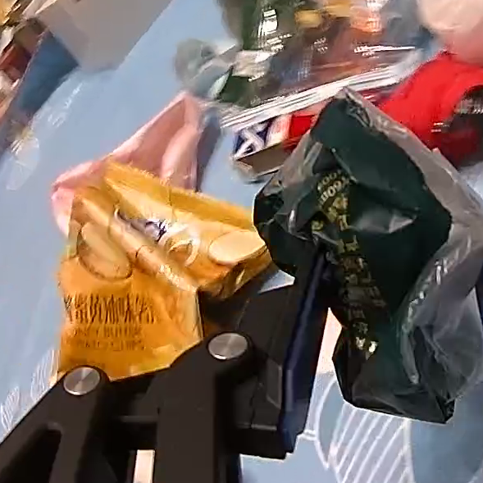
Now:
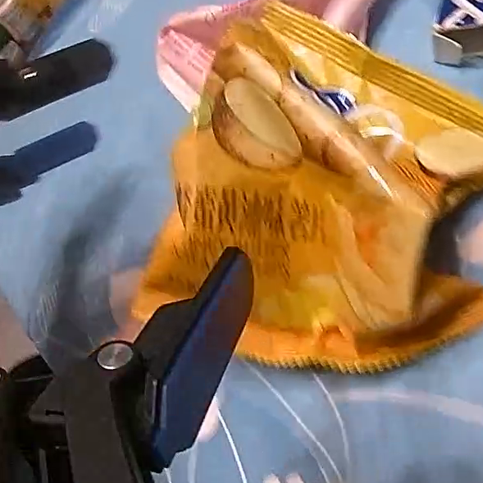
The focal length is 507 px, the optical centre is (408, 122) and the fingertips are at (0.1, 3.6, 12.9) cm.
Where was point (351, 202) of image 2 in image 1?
[161, 292]
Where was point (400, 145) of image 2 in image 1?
[198, 248]
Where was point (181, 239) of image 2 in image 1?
[72, 332]
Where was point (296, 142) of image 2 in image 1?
[126, 258]
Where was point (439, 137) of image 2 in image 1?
[223, 238]
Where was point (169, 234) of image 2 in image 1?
[64, 329]
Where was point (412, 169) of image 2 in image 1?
[207, 263]
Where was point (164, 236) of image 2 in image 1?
[62, 331]
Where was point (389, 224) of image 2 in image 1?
[181, 301]
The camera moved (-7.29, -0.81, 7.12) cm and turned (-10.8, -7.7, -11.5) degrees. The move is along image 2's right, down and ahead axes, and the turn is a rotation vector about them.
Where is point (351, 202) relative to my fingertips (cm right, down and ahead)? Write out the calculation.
Same point in image 1: (161, 292)
Lens distortion: too large to triangulate
Depth ≈ 14.5 cm
Right of the camera = (x - centre x) * depth / focal length = (351 - 408) * 14.5 / 507 = -1.6 cm
Down from the camera = (y - centre y) * depth / focal length = (202 - 122) * 14.5 / 507 = 2.3 cm
Offset = (right, down, depth) - fingertips = (-1.6, 2.3, 14.5) - (0.1, 3.6, 12.9) = (-1.7, -1.3, 1.6) cm
Between the fingers? no
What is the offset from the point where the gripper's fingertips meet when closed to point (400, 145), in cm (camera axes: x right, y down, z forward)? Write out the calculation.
Same point in image 1: (198, 248)
Lens distortion: too large to triangulate
Depth ≈ 17.1 cm
Right of the camera = (x - centre x) * depth / focal length = (400 - 408) * 17.1 / 507 = -0.3 cm
Down from the camera = (y - centre y) * depth / focal length = (145 - 122) * 17.1 / 507 = 0.8 cm
Offset = (right, down, depth) - fingertips = (-0.3, 0.8, 17.1) - (0.1, 3.6, 12.9) = (-0.4, -2.8, 4.2) cm
Between the fingers? no
